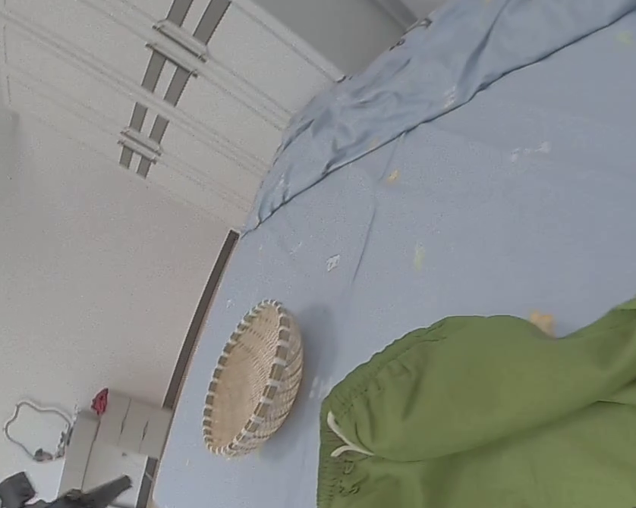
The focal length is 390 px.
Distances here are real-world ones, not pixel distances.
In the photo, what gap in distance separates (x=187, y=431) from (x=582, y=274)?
106.9 centimetres

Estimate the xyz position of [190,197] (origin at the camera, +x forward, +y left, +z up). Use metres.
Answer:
(2.491, 0.782, 0.352)

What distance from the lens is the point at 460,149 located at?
56.4 centimetres

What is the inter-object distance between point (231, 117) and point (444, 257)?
1536 millimetres

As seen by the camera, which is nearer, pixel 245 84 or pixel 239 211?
pixel 245 84

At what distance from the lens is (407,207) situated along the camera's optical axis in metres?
0.60

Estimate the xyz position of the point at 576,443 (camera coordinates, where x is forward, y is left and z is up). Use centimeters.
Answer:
(20.6, -17.1, -12.6)

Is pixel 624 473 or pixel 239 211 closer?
pixel 624 473

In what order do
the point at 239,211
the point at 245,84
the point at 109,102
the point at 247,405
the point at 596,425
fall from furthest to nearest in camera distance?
the point at 239,211 > the point at 109,102 > the point at 245,84 > the point at 247,405 > the point at 596,425

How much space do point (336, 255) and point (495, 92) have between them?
388 millimetres

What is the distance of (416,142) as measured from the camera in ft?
2.29

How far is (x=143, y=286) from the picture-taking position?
131.13 inches

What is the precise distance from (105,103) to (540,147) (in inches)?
83.11

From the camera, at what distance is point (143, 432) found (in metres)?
2.97

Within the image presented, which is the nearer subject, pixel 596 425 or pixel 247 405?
pixel 596 425

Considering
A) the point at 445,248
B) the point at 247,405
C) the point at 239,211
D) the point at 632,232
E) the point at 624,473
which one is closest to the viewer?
the point at 624,473

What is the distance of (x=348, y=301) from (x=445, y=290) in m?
0.20

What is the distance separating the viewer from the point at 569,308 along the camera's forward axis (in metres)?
0.29

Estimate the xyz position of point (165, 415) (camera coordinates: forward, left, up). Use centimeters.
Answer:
(312.5, 132.1, -127.0)

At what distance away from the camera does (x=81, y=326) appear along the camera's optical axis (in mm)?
3011

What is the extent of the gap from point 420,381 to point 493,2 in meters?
0.68

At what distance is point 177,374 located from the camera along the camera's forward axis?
335.9 centimetres

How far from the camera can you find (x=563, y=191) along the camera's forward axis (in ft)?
1.17
